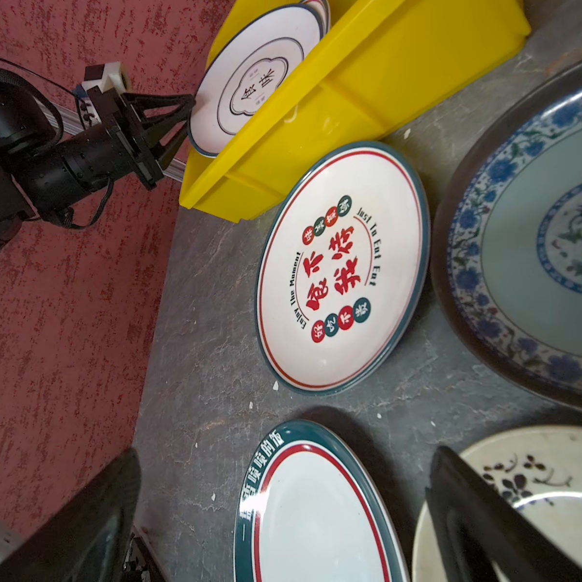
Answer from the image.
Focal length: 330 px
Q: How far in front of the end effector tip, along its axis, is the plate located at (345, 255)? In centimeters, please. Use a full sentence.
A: The plate located at (345, 255) lies ahead of the gripper tips, along the gripper axis, by 19.6 centimeters.
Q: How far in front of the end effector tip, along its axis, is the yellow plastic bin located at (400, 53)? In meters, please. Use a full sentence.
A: The forward offset of the yellow plastic bin located at (400, 53) from the gripper's fingertips along the gripper's axis is 0.179 meters.
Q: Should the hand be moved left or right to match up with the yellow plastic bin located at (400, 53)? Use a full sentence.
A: Aligning the TCP with the yellow plastic bin located at (400, 53) requires a shift to the right.
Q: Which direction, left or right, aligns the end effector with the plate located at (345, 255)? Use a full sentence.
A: To bring the tool in line with the plate located at (345, 255), nudge it right.
